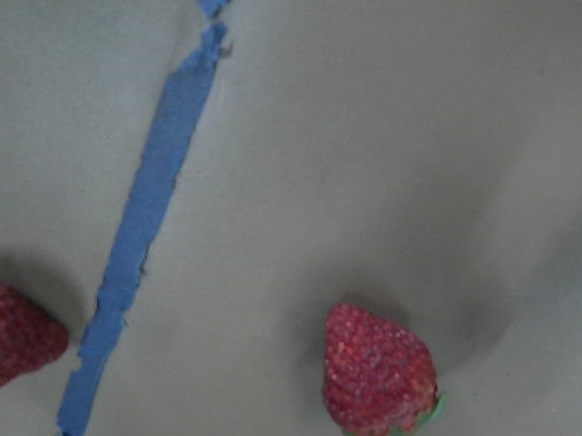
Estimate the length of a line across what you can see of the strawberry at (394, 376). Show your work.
Real size ≈ 2.9 cm
Endpoints: (324, 373), (435, 378)
Size in pixels = √((435 − 324)² + (378 − 373)²) = 111 px
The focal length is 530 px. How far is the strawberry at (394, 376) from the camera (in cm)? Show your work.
Distance = focal length × real size ÷ size in pixels = 530 × 2.9 ÷ 111 = 13.8 cm
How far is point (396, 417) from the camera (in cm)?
13.1
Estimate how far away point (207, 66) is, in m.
0.118
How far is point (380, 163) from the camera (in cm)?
12.8
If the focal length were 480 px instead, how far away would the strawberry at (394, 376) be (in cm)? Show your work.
Distance = focal length × real size ÷ size in pixels = 480 × 2.9 ÷ 111 = 12.5 cm
